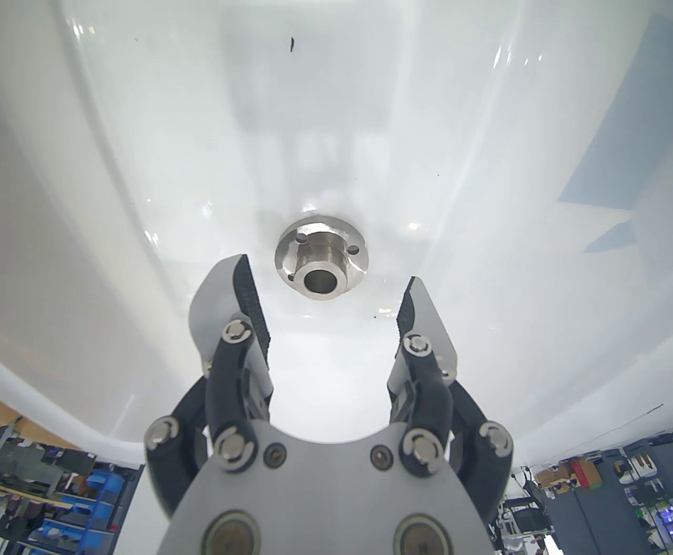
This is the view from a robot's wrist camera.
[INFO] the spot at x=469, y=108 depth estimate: 103 millimeters
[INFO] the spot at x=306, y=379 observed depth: 264 millimeters
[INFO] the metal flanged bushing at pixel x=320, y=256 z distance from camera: 133 millimeters
